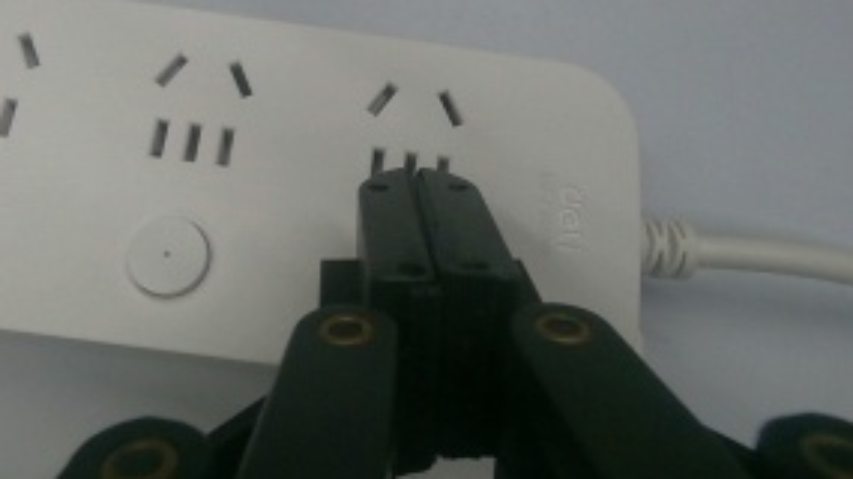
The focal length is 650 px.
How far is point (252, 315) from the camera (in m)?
0.12
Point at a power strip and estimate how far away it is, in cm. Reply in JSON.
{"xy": [13, 160], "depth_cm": 12.0}
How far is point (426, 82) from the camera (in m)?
0.13
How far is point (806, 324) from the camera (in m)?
0.16
